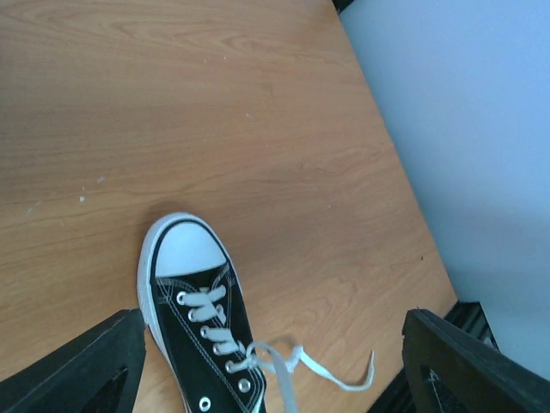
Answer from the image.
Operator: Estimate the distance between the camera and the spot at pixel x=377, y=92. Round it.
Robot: 30 inches
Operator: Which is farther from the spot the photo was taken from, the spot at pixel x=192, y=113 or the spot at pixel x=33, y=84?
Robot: the spot at pixel x=192, y=113
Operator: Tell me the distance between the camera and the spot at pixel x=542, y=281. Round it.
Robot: 24 inches
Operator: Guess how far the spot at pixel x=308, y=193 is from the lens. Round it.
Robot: 18 inches
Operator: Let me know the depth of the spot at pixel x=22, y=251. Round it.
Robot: 10 inches
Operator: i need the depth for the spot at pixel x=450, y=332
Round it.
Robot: 3 inches
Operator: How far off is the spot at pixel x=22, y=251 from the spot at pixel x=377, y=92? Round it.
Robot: 29 inches
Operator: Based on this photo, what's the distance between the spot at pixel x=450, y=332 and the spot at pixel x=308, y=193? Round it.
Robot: 15 inches
